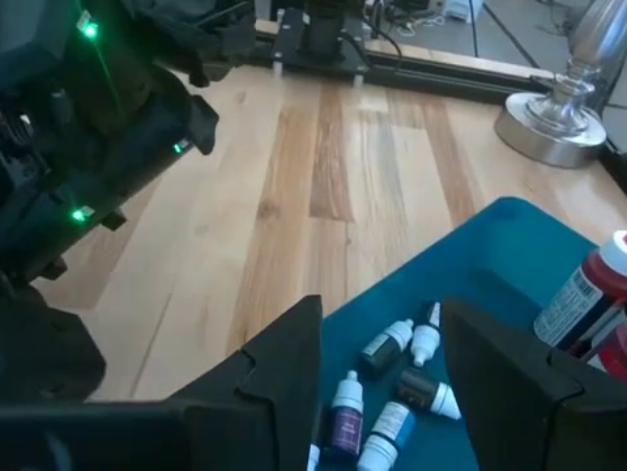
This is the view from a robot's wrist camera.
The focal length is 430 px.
By how much, and which way, is the white label at 576,300 off to the side of the gripper? Roughly is fine. right: 6 inches
Give me the depth of the white label at 576,300. Roughly is fine. 11 inches
Along the direction of approach, how far does the bottle at 605,281 lie ahead of the tips? Roughly is fine. 5 inches
